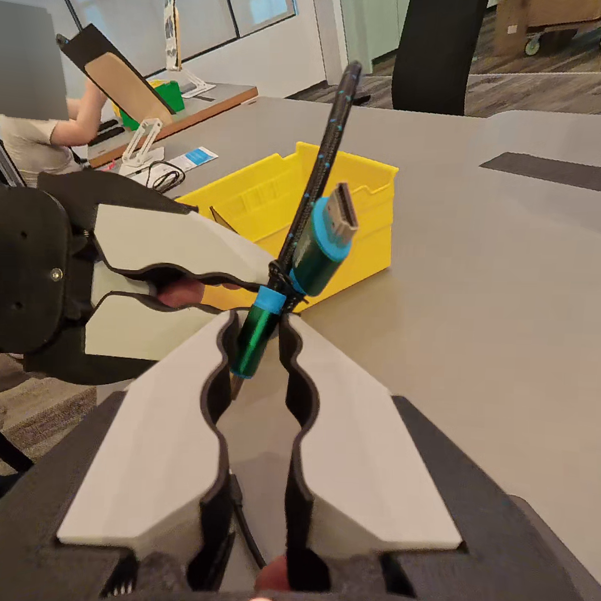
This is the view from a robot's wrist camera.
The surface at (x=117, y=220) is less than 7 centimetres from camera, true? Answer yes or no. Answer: no
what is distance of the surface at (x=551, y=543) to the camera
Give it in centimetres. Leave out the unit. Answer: 19.5
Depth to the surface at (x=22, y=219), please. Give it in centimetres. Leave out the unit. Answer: 16.3
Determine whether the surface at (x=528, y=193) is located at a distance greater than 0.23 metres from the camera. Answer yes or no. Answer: yes
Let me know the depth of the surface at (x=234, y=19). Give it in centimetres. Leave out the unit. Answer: 470.2
